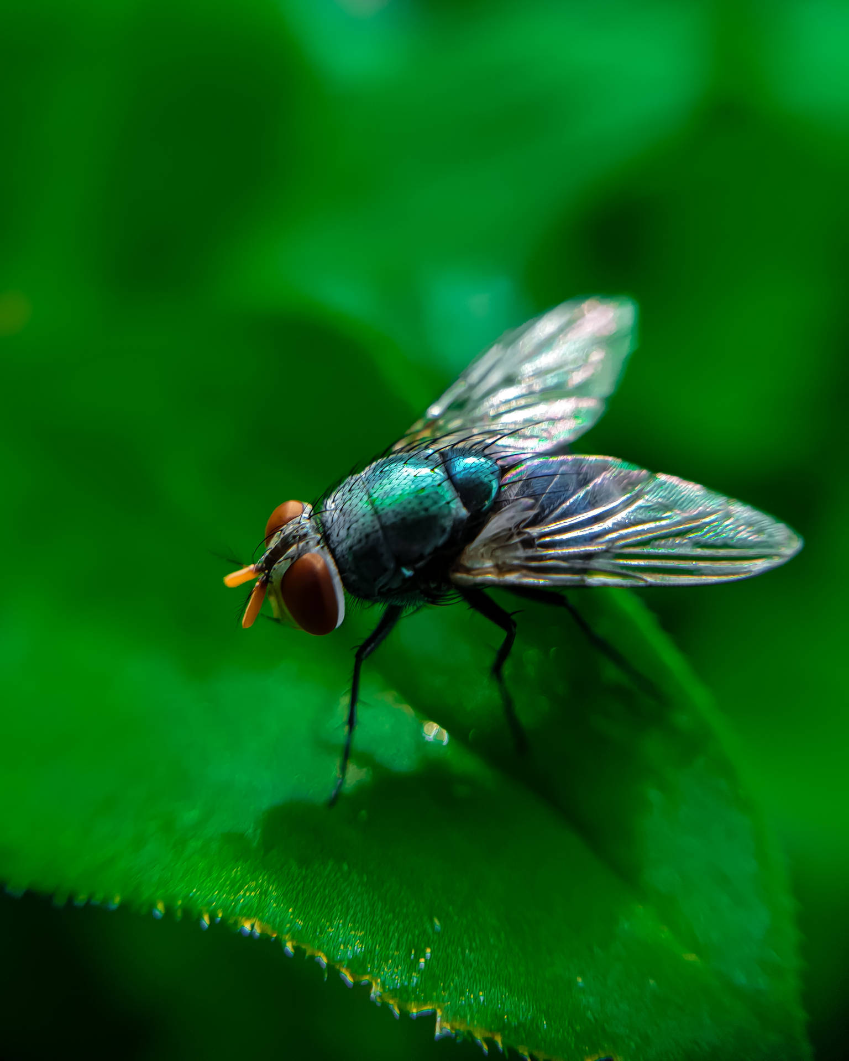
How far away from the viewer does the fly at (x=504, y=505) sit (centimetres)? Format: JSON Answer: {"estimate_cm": 2.4}
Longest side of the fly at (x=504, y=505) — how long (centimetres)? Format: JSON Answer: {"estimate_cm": 1.1}
